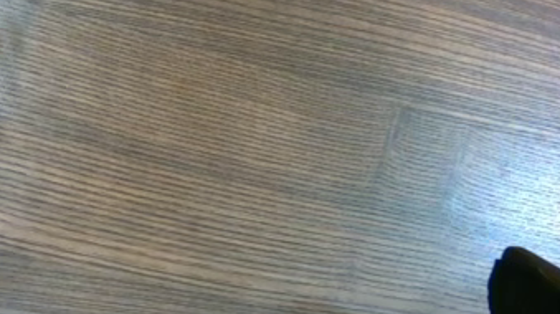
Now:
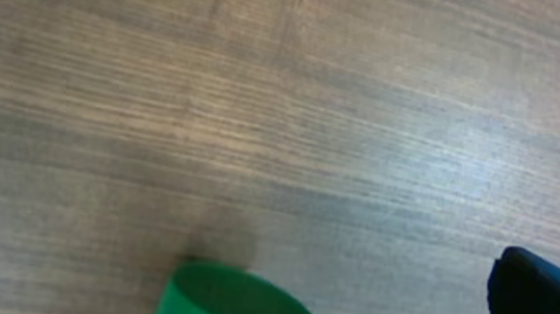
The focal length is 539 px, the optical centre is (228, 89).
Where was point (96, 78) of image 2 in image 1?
[266, 249]
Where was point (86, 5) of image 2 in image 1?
[257, 180]
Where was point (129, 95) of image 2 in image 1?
[297, 262]
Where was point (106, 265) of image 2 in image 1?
out of view
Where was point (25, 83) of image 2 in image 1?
[200, 258]
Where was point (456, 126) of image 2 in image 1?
out of view
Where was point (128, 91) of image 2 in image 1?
[295, 259]
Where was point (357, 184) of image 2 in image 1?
out of view
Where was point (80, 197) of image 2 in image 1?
out of view
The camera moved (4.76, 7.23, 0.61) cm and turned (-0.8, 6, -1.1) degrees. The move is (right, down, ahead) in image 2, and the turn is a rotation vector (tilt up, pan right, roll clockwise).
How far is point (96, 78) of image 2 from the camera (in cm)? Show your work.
In image 1: (266, 249)
Lens distortion: small
Without the rotation = (266, 249) rotated by (0.8, -6, 1.1) degrees = (206, 241)
Parallax in y = 241 − 78 = 163 px
Pixels from centre = 241 − 89 = 152 px
Depth = (focal length × move down − pixels from centre × move ahead) / parallax = (539 × 7.23 − 152 × 0.61) / 163 = (3896.97 − 92.72) / 163 = 3804.25 / 163 = 23.3 cm
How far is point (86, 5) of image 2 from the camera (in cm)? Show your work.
In image 1: (257, 180)
Lens distortion: small
Without the rotation = (257, 180) rotated by (0.8, -6, 1.1) degrees = (199, 172)
Parallax in y = 172 − 5 = 167 px
Pixels from centre = 172 − 89 = 83 px
Depth = (focal length × move down − pixels from centre × move ahead) / parallax = (539 × 7.23 − 83 × 0.61) / 167 = (3896.97 − 50.63) / 167 = 3846.34 / 167 = 23.0 cm
